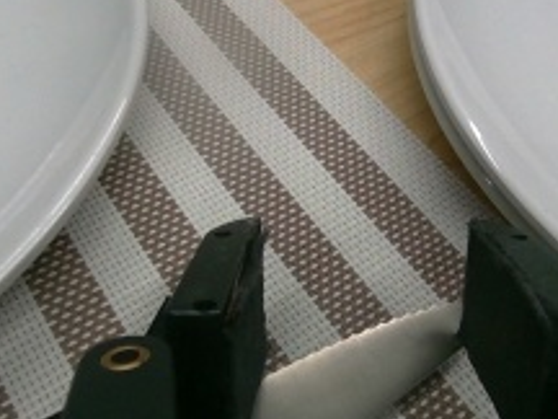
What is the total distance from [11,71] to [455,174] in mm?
108

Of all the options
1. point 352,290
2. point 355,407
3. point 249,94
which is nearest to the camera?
point 355,407

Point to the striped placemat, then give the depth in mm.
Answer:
[280,166], 134 mm

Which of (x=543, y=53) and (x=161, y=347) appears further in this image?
(x=543, y=53)

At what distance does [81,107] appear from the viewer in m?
0.122

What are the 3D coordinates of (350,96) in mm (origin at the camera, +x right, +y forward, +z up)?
(19, 148, 29)

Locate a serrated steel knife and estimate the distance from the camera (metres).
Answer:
(344, 376), 0.091 metres

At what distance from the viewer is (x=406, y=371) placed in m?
0.098

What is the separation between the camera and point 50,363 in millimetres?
105

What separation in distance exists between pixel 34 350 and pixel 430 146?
100 mm

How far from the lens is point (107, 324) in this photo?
110 mm

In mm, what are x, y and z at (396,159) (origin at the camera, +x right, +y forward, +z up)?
(29, 137, 12)

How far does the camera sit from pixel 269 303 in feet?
0.375

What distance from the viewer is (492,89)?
12.8 centimetres

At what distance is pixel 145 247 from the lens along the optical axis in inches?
4.71

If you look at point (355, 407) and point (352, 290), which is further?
point (352, 290)

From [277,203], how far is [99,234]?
0.039 metres

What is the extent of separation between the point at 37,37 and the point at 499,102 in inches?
4.39

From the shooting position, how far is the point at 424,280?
119mm
